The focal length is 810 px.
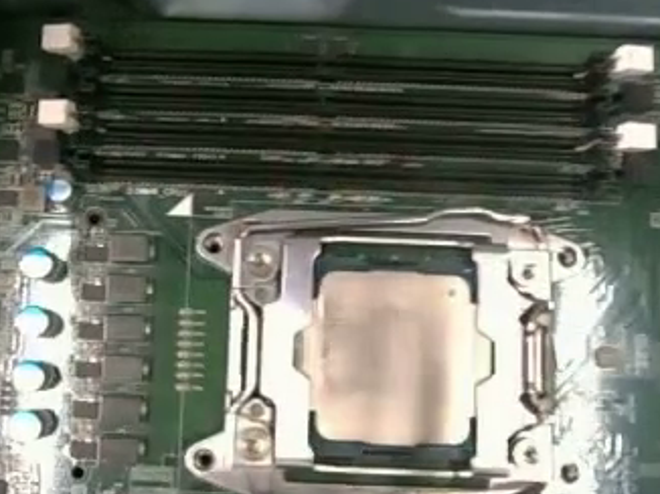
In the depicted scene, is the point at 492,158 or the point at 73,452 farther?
the point at 492,158

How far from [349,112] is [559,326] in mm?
79

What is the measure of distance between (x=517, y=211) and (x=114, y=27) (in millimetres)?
120

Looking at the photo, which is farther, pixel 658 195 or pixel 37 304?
pixel 658 195

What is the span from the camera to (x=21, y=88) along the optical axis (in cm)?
21.3

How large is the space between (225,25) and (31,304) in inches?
3.63

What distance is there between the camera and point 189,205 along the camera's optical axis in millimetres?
213

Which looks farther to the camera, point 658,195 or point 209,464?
point 658,195

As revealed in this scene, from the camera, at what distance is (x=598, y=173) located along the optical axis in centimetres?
21.7

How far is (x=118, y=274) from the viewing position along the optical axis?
0.202m

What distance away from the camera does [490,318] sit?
0.208 metres

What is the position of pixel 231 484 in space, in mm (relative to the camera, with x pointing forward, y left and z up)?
(202, 25, -60)

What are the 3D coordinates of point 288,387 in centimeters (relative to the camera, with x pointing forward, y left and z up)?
(20.2, 1.1, -3.5)

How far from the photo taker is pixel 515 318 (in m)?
0.210

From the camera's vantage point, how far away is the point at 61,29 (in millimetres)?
198

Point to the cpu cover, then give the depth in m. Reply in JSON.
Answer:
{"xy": [262, 347], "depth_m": 0.205}

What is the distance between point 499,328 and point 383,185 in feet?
0.157

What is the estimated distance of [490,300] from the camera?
0.209 meters
